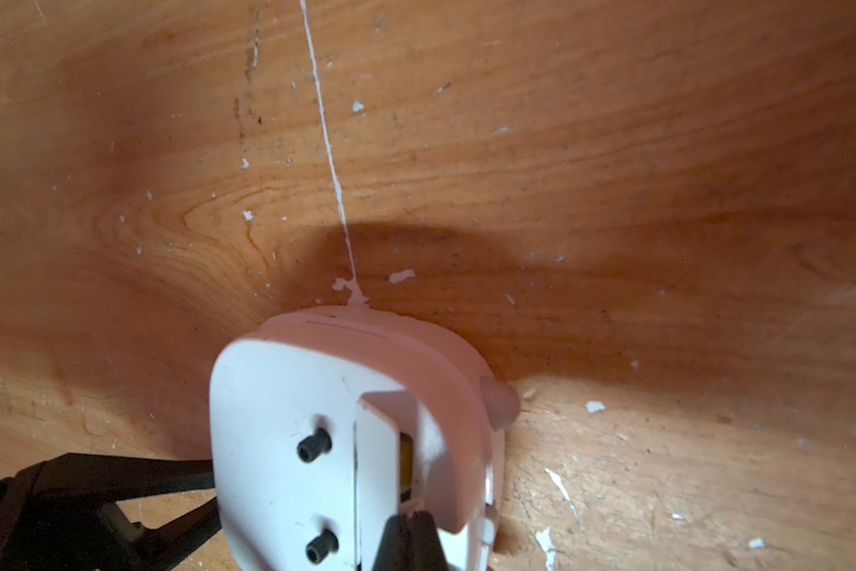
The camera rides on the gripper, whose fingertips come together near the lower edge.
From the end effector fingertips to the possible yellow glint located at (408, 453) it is 1.8 centimetres.
